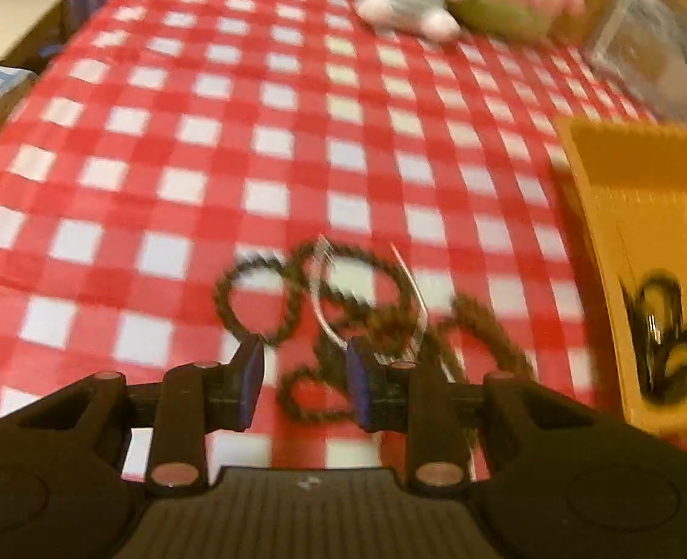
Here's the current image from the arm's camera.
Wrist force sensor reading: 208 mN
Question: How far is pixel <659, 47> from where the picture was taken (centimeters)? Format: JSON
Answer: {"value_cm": 47.2}

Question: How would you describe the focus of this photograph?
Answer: The image is somewhat blurry, with fine details appearing soft.

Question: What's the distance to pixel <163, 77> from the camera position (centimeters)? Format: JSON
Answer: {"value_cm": 31.3}

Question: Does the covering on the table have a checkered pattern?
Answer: Yes, it does.

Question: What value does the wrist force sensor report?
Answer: 208 mN

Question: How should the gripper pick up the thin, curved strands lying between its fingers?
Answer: Gently, without tangling them.

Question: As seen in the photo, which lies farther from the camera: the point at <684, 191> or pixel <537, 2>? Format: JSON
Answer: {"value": "pixel <537, 2>"}

